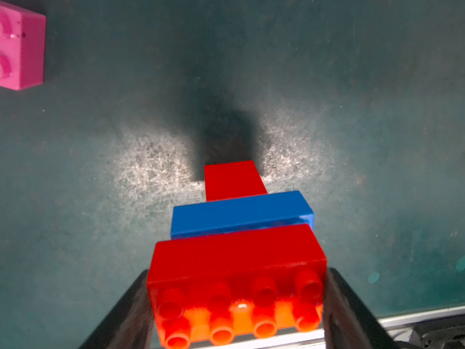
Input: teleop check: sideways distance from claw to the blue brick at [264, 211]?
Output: Right: 0.5in.
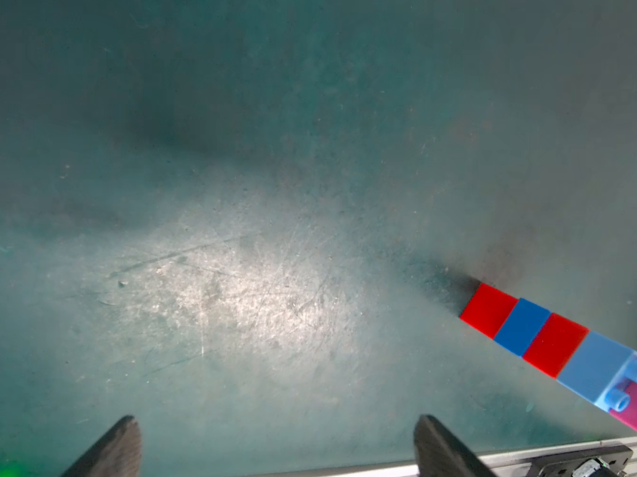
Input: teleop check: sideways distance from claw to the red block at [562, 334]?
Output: Right: 6.2in.
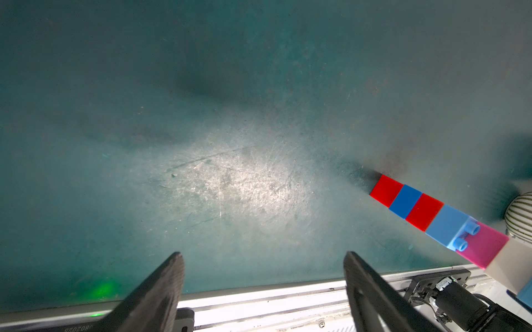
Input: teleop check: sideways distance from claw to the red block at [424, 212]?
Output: Right: 6.1in.
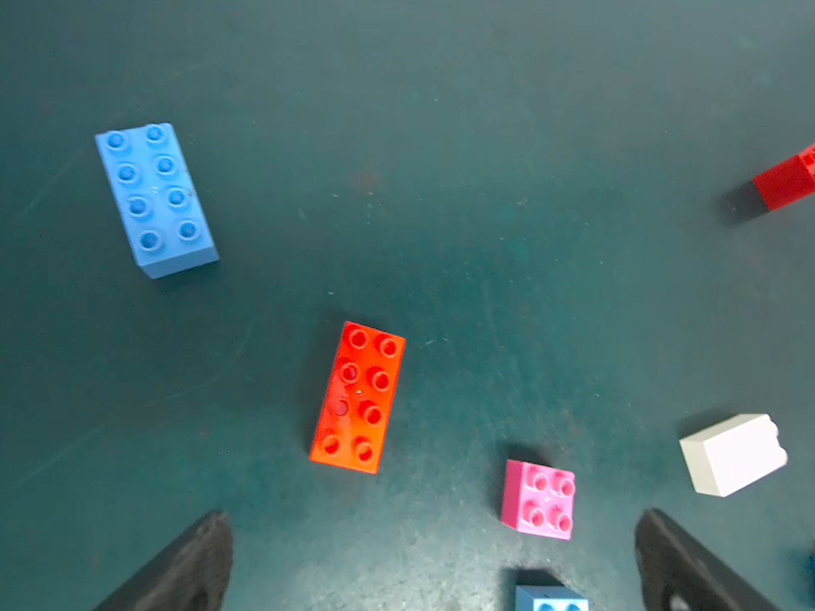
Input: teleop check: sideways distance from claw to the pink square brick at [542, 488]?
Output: Right: 2.2in.
